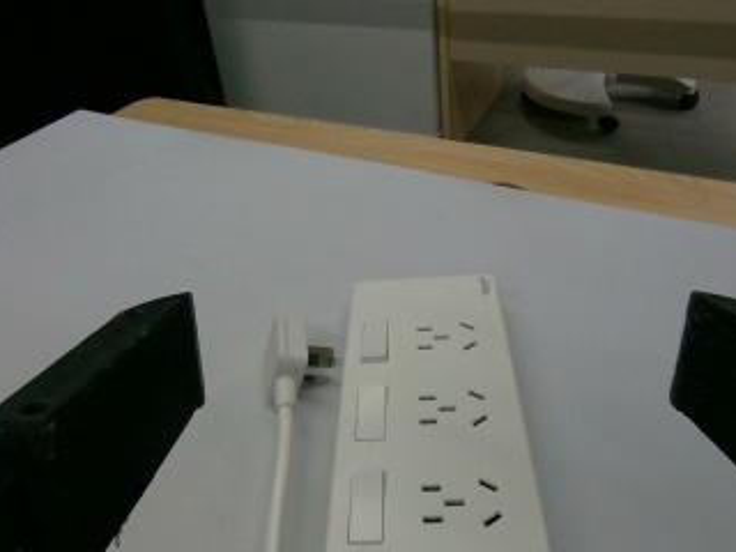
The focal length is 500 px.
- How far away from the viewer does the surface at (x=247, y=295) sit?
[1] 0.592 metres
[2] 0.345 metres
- 2
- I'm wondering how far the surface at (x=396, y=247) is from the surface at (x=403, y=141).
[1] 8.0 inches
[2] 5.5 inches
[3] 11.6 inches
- 1
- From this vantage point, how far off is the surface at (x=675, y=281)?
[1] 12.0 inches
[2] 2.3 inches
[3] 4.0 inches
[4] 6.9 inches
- 1
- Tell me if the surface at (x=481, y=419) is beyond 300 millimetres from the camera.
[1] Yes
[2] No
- 2
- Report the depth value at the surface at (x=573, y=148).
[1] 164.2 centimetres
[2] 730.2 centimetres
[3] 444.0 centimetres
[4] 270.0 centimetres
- 1
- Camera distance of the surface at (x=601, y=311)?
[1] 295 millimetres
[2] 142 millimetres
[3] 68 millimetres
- 1
